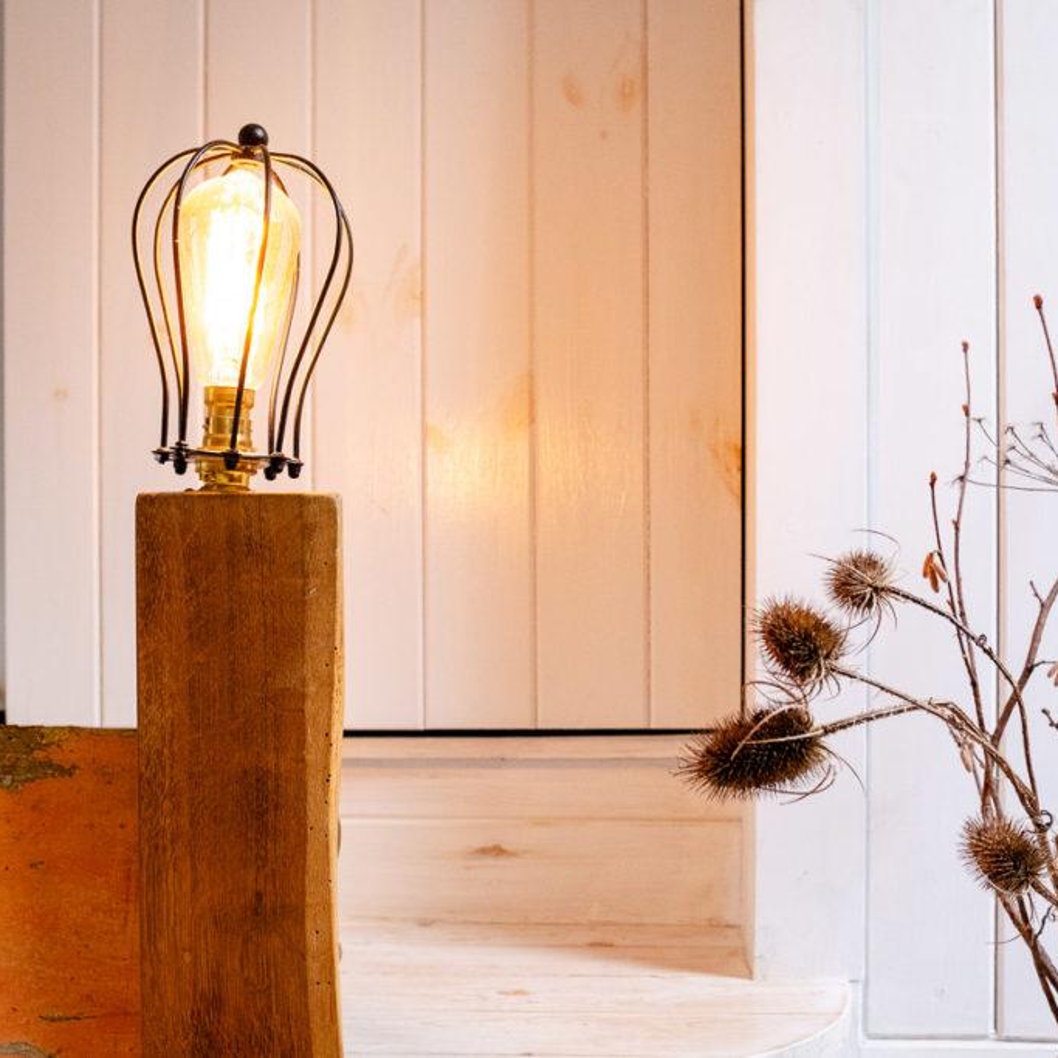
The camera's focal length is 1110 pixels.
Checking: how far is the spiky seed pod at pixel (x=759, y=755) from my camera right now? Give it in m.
about 0.474 m
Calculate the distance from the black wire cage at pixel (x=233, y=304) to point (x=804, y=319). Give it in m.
about 0.322 m
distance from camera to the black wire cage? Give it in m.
about 0.493 m
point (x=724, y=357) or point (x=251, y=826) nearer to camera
point (x=251, y=826)
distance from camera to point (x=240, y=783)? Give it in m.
about 0.392 m
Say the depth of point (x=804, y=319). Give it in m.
about 0.630 m
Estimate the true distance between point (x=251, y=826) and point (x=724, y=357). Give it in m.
about 0.432 m
